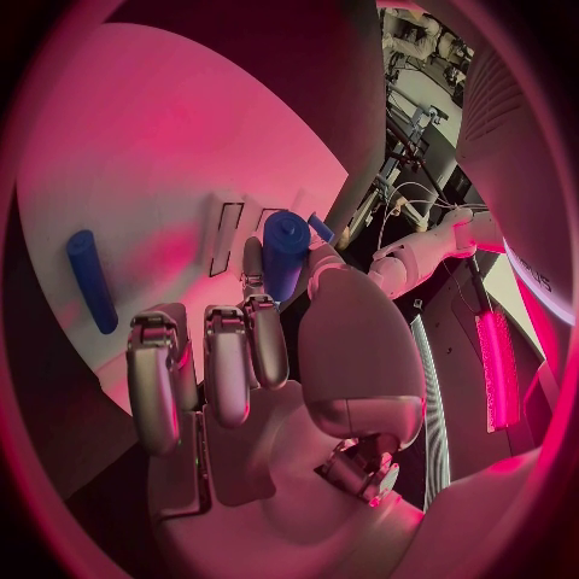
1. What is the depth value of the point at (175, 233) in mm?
90 mm, roughly.
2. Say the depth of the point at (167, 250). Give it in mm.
Approximately 90 mm.
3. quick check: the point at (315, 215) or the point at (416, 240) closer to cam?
Closer: the point at (315, 215)
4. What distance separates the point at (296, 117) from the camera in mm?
107 mm.
